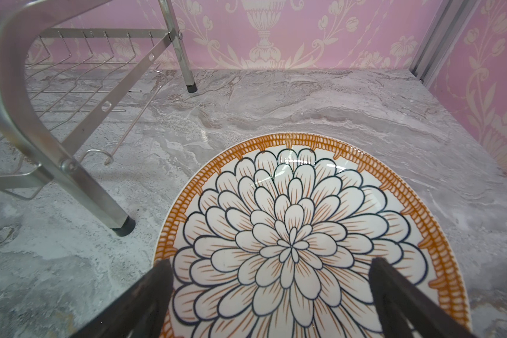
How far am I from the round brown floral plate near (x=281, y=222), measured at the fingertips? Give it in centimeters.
9.6 centimeters
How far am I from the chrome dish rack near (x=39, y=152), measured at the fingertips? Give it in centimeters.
14.8 centimeters
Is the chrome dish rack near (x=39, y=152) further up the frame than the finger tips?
yes
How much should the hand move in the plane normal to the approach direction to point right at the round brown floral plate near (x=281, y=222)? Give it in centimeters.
1.1 centimeters to the right, 4.9 centimeters down
